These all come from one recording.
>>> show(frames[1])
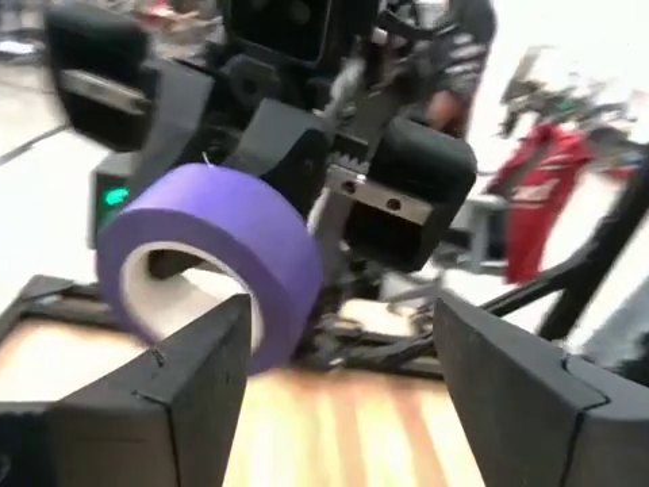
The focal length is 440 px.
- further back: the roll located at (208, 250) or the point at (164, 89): the point at (164, 89)
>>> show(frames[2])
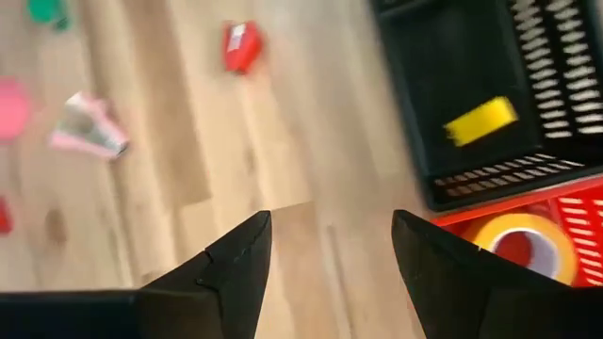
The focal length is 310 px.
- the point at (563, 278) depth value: 18.9 centimeters
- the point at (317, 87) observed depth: 24.0 centimeters
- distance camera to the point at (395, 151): 23.2 centimeters
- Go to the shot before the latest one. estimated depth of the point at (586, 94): 407.8 centimeters
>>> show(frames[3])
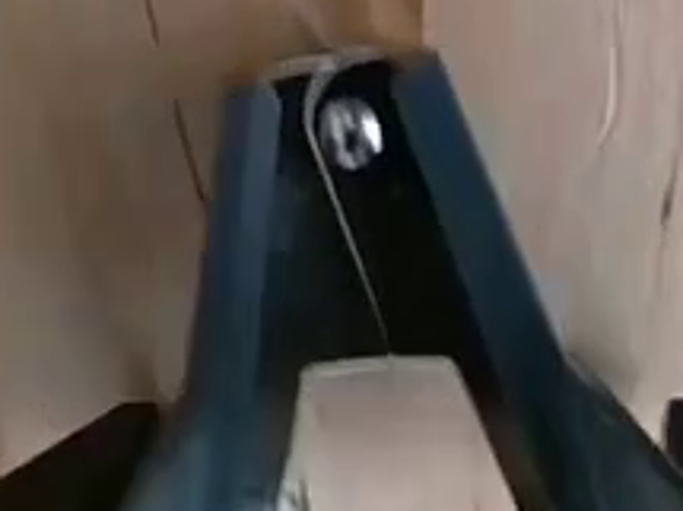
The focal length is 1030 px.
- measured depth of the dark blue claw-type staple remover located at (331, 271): 8.6 centimeters
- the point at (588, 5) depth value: 9.5 centimeters
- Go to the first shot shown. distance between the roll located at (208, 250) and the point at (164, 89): 9.1 centimeters
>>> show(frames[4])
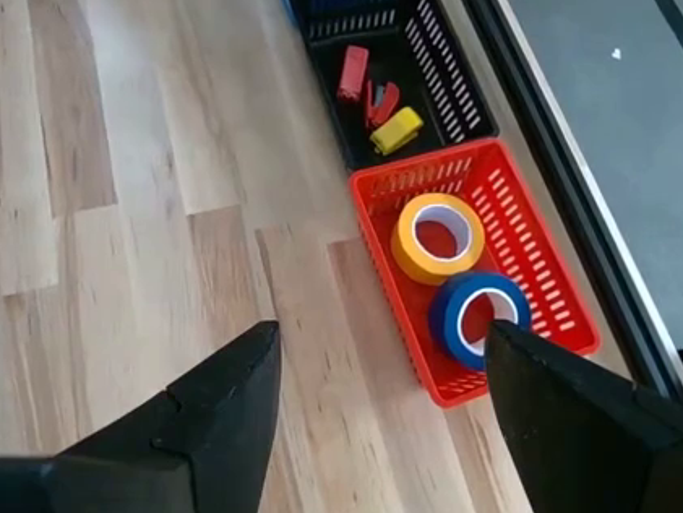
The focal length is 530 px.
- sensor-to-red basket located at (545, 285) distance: 34.7 centimeters
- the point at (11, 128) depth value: 37.6 centimeters
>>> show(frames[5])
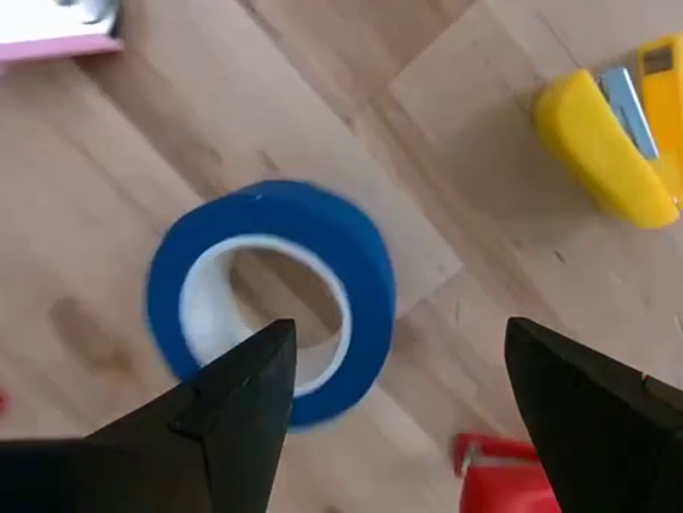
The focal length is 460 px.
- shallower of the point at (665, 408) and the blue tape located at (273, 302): the point at (665, 408)
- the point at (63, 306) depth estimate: 15.5 centimeters
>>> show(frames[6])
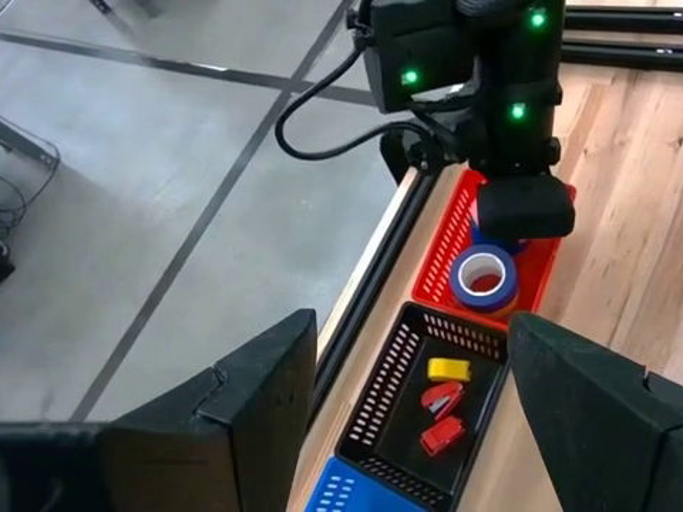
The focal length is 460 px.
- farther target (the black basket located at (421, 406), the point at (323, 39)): the point at (323, 39)
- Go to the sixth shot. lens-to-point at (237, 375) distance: 7.4 centimeters
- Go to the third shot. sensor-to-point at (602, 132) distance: 10.1 centimeters
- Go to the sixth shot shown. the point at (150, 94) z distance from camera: 262.1 centimeters
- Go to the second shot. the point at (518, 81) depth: 21.3 centimeters
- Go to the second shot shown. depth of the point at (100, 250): 26.8 centimeters
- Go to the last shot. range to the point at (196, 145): 225.3 centimeters
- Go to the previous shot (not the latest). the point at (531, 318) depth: 12.7 centimeters
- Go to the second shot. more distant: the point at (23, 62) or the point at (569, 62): the point at (23, 62)
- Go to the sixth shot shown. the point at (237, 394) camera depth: 6.8 centimeters
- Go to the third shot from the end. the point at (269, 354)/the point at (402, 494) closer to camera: the point at (269, 354)
